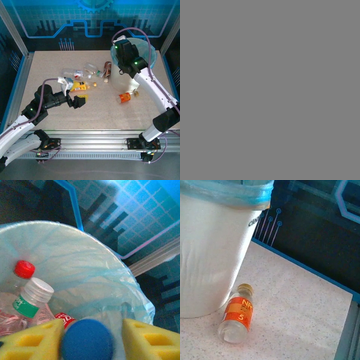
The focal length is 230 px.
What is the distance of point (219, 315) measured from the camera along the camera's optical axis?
0.51 metres

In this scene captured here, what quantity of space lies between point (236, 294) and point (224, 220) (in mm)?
240

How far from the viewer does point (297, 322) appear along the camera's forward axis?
1.886 ft

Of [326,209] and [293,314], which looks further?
[326,209]

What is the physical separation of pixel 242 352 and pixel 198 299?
139 millimetres

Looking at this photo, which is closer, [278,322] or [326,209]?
[278,322]

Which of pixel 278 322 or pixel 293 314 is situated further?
pixel 293 314

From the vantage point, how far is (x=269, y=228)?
32.81 inches

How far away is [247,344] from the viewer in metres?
0.48

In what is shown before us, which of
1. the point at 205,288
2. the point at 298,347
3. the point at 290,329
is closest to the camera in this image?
the point at 205,288

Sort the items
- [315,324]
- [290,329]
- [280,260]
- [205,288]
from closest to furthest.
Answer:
[205,288]
[290,329]
[315,324]
[280,260]

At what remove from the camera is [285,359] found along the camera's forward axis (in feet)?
1.57

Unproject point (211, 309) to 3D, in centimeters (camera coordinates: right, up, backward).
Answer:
(-12.5, -8.3, -48.6)

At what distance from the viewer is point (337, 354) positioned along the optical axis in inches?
21.37

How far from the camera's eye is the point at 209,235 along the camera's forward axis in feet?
1.09

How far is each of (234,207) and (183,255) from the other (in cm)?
11.4

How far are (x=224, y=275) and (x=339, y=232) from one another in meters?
0.46

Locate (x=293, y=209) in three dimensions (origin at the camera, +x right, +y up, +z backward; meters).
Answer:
(0.077, 0.198, -0.765)

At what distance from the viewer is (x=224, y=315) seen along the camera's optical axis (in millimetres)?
452

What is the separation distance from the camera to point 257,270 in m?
0.70

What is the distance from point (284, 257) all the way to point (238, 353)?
43.8 centimetres

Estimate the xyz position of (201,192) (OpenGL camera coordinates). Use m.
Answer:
(-0.086, 0.097, -0.283)

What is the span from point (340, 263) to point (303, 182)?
284 millimetres
